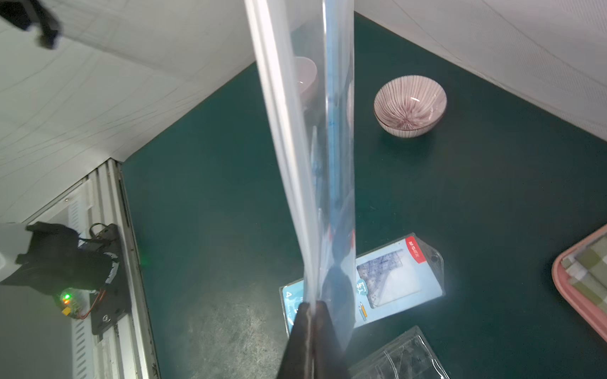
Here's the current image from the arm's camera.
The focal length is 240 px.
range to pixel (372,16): 61 cm.
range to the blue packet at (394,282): 34 cm.
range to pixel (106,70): 53 cm.
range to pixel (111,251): 50 cm.
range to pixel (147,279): 46 cm.
